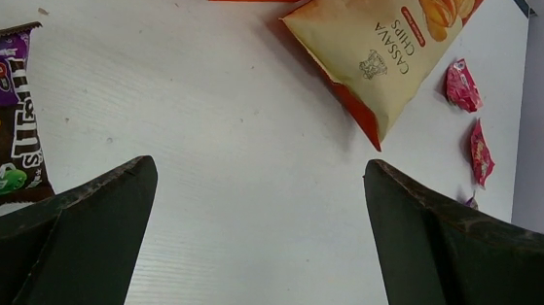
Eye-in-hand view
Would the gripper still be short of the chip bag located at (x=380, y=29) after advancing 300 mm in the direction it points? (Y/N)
N

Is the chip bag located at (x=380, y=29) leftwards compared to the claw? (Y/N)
N

